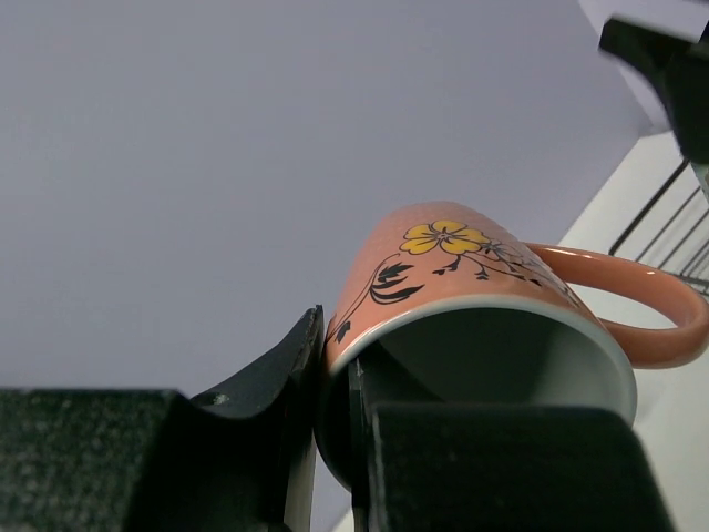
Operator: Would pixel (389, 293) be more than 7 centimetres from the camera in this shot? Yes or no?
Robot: Yes.
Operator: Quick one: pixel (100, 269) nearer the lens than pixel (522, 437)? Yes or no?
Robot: No.
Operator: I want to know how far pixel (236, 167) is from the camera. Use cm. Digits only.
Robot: 58.9
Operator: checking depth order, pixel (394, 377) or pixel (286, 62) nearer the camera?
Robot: pixel (394, 377)
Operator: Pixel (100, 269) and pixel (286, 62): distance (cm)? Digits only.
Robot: 36.9
